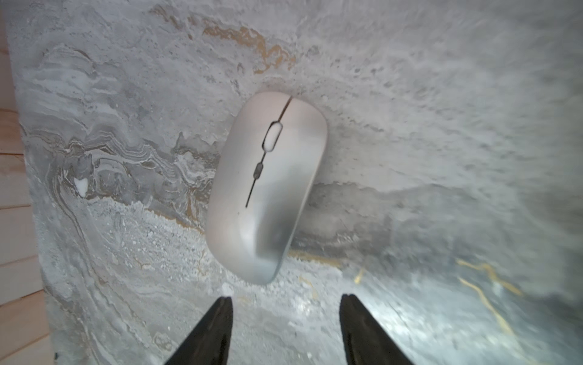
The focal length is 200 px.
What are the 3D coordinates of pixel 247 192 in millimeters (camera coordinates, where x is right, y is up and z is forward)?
(-21, -3, 110)

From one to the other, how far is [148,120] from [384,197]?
0.589ft

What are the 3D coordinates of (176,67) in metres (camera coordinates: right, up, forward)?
(-0.080, 0.081, 0.148)

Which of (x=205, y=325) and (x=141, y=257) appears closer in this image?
(x=205, y=325)

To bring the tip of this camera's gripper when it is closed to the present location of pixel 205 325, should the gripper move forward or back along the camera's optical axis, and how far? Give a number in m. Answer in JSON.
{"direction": "back", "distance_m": 0.023}

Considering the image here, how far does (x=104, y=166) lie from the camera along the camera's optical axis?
0.184 m

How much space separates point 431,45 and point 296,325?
0.167 metres

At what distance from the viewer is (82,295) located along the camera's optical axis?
0.214m

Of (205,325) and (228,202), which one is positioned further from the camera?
(228,202)

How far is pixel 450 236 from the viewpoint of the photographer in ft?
0.338

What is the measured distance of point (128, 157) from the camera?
6.82 inches

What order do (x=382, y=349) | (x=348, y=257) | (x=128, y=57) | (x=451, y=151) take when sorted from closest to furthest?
(x=382, y=349) → (x=451, y=151) → (x=348, y=257) → (x=128, y=57)

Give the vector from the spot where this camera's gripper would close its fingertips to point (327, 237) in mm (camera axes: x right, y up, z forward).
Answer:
(25, 21, 28)

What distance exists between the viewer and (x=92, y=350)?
0.216 m

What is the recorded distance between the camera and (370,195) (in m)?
0.114

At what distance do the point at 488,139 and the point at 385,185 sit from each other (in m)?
0.048

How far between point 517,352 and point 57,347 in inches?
16.63

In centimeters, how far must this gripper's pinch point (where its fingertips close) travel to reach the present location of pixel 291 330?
5.8

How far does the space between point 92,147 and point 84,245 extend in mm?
94

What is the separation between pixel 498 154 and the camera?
9.4cm

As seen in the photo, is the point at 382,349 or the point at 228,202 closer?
the point at 382,349

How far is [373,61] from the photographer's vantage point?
0.107 metres

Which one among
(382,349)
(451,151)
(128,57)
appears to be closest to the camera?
(382,349)

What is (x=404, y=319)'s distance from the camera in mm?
113

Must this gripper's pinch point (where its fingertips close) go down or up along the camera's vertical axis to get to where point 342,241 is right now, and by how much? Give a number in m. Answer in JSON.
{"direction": "up", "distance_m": 0.020}

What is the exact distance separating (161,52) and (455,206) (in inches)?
8.29

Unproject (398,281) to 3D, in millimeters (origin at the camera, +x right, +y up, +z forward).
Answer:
(62, -49, 113)
